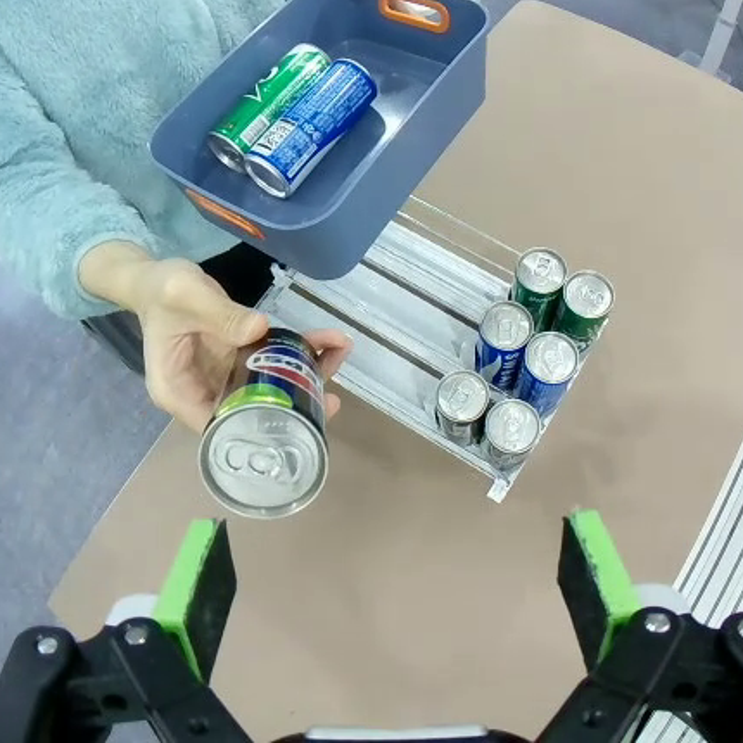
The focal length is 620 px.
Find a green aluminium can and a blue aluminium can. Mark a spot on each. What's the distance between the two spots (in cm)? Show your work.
Green aluminium can: at (298, 69), depth: about 52.2 cm
Blue aluminium can: at (301, 137), depth: about 49.4 cm
Gap in the image plane: about 7.6 cm
Depth gap = 52.2 - 49.4 = 2.8 cm
Total distance = sqrt(gap in the image plane^2 + depth gap^2) = sqrt(7.6^2 + 2.8^2) = 8.1 cm
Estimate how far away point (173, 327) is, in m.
0.335
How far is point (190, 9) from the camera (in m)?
0.520
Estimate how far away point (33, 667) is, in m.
0.079
